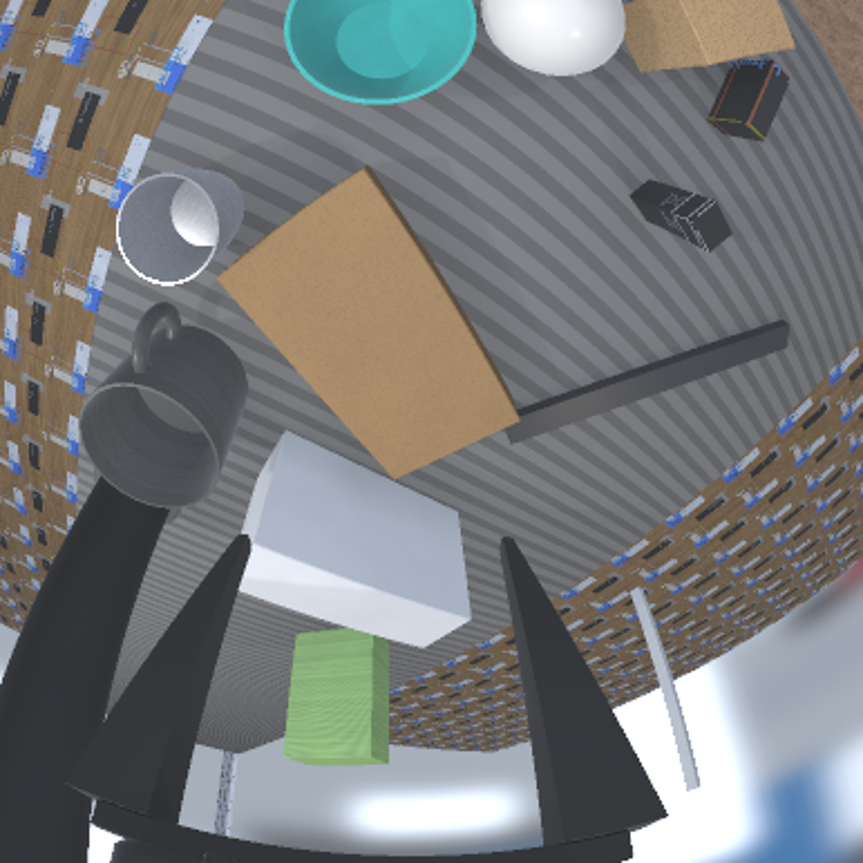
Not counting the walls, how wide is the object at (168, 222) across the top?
5.5 cm
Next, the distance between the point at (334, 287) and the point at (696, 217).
18.5 cm
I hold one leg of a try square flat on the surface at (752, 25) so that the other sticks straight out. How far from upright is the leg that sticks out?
0 deg
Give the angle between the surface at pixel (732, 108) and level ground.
90 deg
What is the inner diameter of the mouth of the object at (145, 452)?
9.4 cm
